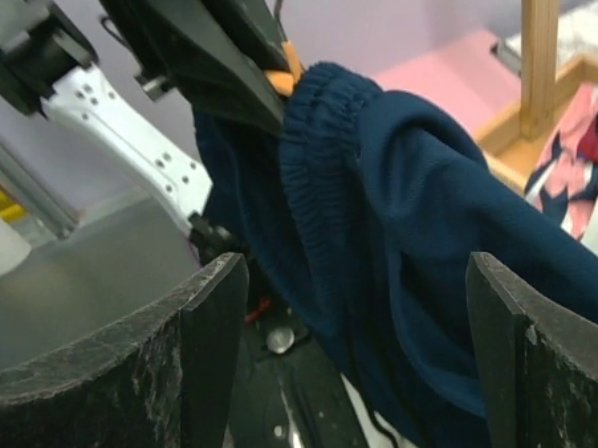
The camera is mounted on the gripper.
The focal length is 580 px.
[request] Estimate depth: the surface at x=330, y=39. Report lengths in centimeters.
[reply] 83.5 centimeters
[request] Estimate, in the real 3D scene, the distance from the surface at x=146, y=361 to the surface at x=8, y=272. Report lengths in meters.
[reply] 0.881 meters
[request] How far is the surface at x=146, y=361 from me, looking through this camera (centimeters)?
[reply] 8.8 centimeters
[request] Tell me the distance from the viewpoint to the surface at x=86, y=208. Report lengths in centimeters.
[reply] 91.0 centimeters
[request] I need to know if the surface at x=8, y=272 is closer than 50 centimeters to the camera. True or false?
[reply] False
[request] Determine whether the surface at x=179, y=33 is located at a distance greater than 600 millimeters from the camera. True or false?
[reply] False
